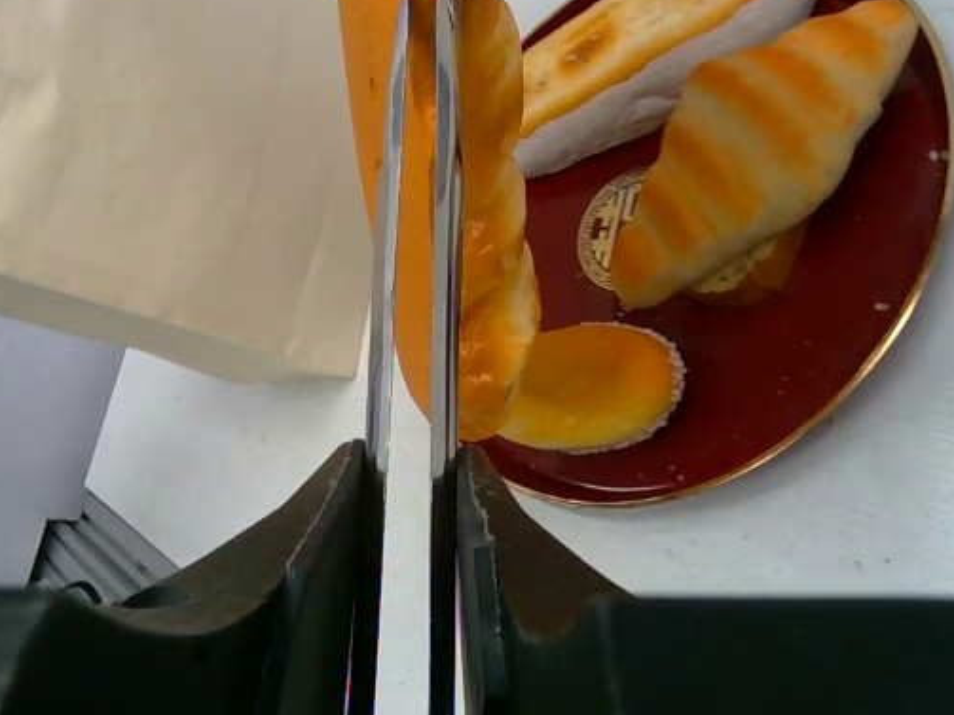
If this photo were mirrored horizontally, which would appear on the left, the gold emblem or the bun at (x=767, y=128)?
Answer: The bun.
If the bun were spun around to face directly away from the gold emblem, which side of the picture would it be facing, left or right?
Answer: Right.
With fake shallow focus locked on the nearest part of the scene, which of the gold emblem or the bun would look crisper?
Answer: The bun.
